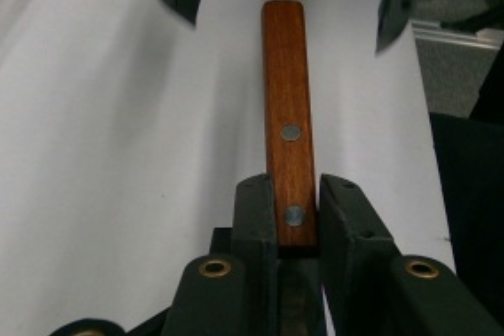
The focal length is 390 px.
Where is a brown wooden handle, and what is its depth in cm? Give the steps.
Position in the image: (290, 171)
Opposite edges: (266, 125), (308, 122)
Apparent size = √((308 − 266)² + (125 − 122)²) = 42 px
Real size ≈ 1.1 cm
Distance = focal length × real size / apparent size = 390 × 1.1 / 42 = 10.2 cm
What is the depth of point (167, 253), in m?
0.157
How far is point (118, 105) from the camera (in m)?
0.194
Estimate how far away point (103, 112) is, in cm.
19.2
